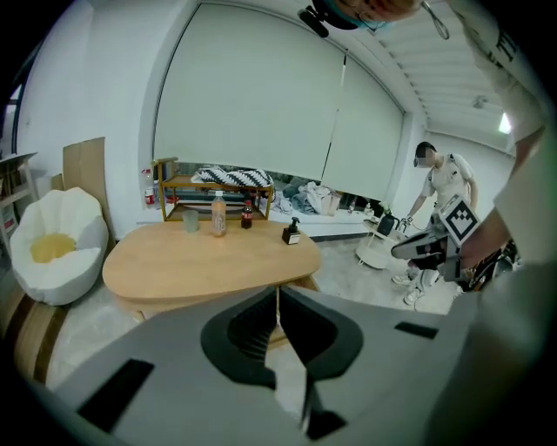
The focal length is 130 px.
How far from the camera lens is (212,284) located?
0.366 metres

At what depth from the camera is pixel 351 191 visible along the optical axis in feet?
5.685

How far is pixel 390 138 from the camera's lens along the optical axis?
159.4 cm

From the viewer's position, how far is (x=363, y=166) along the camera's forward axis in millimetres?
1623

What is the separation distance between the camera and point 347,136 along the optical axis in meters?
1.327

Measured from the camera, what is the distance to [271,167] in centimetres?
120.5

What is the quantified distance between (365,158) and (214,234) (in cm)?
209.1

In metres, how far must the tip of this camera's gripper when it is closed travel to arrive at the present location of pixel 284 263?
0.433

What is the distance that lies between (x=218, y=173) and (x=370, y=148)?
2.036 metres

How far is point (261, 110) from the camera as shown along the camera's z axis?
0.931m

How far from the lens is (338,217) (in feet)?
5.242

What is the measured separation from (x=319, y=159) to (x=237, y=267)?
1.384 metres

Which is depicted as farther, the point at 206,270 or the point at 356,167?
the point at 356,167

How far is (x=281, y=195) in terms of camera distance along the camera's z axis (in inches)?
56.83

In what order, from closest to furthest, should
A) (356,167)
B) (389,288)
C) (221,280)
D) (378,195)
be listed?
1. (221,280)
2. (389,288)
3. (356,167)
4. (378,195)

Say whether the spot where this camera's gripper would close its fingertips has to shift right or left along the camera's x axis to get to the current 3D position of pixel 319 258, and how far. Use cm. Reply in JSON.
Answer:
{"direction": "right", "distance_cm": 19.0}

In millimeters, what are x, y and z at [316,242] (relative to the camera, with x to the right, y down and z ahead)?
(485, 252, 1633)

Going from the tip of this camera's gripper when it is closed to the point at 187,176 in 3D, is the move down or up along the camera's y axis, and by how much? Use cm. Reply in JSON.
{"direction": "up", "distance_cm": 37.9}

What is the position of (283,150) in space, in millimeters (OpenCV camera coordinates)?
(48, -695, 1166)

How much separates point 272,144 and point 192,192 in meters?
0.885

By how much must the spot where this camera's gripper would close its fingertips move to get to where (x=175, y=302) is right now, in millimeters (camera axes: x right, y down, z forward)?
(-338, 204, 211)

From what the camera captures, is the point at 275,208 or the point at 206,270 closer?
the point at 206,270

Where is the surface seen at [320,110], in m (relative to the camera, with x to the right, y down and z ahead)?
(0.439, -1.170, 1.085)

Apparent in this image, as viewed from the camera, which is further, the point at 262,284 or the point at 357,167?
the point at 357,167

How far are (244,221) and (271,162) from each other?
2.482 feet

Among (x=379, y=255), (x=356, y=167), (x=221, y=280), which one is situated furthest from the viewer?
(x=356, y=167)

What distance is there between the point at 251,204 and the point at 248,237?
0.549m
